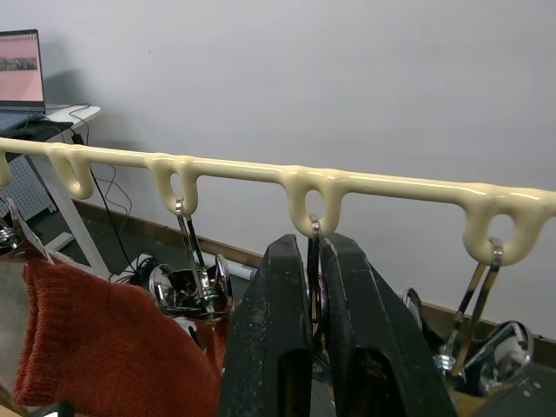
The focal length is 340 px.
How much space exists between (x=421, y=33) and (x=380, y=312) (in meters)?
0.723

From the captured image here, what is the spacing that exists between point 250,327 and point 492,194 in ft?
0.230

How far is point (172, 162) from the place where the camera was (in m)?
0.110

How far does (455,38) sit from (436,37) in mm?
33

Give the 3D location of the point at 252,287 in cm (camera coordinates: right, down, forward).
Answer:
(-0.5, 1.8, 7.5)

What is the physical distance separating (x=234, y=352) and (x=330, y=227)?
47 millimetres

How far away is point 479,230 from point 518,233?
0.034ft

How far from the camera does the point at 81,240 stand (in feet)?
3.498

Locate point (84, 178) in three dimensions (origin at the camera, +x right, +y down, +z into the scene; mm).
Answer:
(-73, -10, 128)

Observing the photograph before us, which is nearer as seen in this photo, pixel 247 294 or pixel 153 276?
pixel 247 294

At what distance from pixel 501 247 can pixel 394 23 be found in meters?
0.689

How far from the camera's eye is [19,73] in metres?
1.002

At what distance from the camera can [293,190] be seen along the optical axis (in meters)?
0.100

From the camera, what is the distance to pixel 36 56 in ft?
3.191

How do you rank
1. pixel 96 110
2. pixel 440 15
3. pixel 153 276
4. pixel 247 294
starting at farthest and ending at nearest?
1. pixel 96 110
2. pixel 440 15
3. pixel 153 276
4. pixel 247 294

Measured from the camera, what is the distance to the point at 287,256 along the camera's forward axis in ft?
0.265

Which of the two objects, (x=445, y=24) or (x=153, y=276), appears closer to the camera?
(x=153, y=276)

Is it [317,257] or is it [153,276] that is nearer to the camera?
[317,257]

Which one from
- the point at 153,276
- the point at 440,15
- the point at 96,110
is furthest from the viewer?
the point at 96,110

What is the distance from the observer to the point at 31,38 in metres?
0.966

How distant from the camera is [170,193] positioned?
119mm

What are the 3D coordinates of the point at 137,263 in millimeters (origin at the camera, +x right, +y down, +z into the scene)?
(-494, 212, 1198)

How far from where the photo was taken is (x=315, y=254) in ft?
0.318
